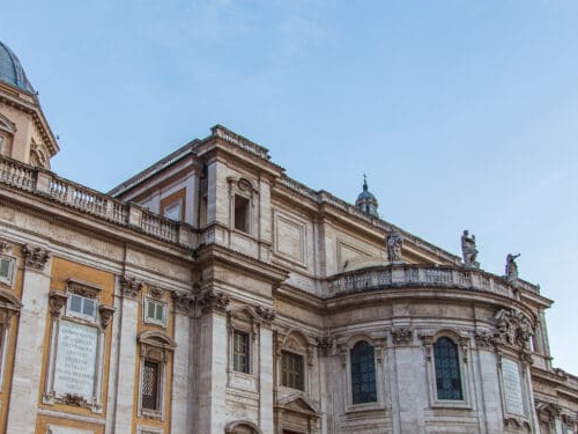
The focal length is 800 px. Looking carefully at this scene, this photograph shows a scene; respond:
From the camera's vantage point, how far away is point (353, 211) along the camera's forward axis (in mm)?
35309

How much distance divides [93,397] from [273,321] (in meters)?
7.61

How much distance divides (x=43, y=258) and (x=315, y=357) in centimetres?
1199

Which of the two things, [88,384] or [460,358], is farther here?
[460,358]

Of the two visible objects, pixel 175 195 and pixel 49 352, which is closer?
pixel 49 352

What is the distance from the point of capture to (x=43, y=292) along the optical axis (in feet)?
75.0

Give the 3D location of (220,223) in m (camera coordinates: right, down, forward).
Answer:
(-2.38, 0.26, 27.52)

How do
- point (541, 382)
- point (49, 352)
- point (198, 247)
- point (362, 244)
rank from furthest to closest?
1. point (541, 382)
2. point (362, 244)
3. point (198, 247)
4. point (49, 352)

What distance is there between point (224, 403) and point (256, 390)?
5.32 feet

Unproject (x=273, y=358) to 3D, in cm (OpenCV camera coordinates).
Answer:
(-57, 510, 2863)

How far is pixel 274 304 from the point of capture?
96.1 ft

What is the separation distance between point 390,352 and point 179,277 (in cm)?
867

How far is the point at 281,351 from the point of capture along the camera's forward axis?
2956cm

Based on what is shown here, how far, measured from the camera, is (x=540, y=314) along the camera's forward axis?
46623 millimetres

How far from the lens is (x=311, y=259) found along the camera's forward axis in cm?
3287

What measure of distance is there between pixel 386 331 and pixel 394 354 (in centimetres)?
94

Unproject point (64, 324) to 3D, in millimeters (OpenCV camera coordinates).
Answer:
(-6596, 3157, 23057)

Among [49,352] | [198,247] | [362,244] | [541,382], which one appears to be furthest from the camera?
[541,382]

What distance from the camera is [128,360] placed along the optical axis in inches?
950

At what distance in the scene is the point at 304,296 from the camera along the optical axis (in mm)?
30690

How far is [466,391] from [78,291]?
48.0 ft

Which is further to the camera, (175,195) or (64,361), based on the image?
(175,195)

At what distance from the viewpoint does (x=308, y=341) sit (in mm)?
30679
